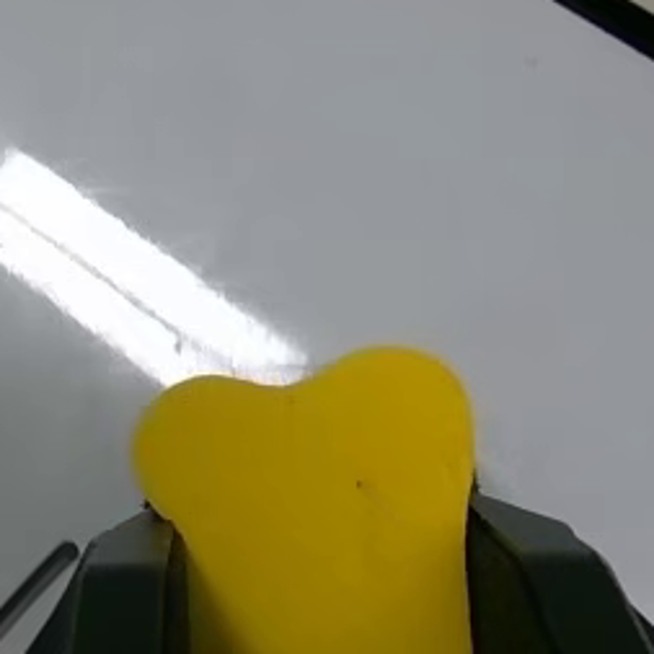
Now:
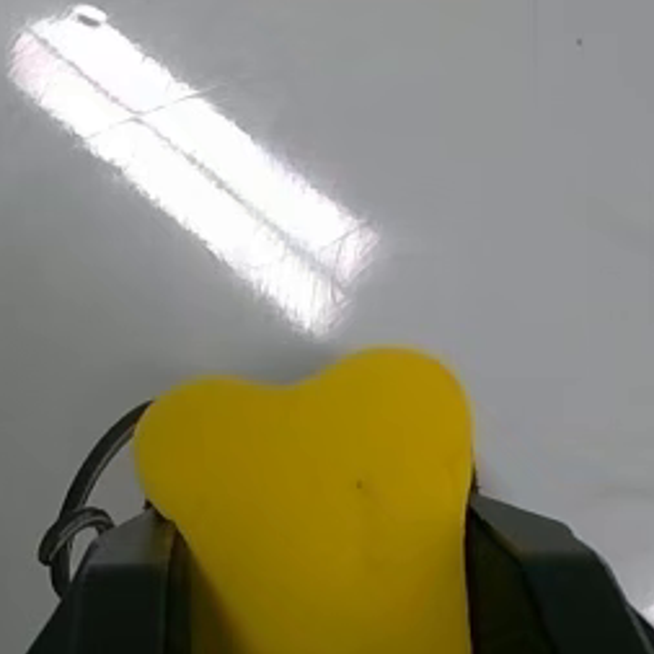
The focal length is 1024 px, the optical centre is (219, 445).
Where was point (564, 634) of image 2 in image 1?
on the gripper
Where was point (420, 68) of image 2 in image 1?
[59, 372]
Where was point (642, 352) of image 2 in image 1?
out of view
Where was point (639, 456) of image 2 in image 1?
out of view
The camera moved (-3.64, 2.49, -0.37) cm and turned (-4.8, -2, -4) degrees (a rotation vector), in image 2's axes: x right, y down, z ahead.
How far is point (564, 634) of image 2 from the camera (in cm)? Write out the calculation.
In image 1: it moves with the camera, so can't triangulate
Depth by eye ≈ 7.2 cm
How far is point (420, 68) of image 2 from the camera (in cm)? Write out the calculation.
In image 1: (59, 372)
Lens distortion: small
With the camera's turn undone = (59, 372) rotated by (4.8, 2, 4) degrees = (103, 276)
Parallax in x = 103 - 420 = -317 px
Pixels from centre = 103 - 219 = -116 px
Depth = (focal length * move right - pixels from centre * move ahead) / parallax = (1024 * (-3.64) - (-116) * (-0.37)) / (-317) = (-3727.36 - 42.92) / (-317) = -3770.28 / (-317) = 11.9 cm
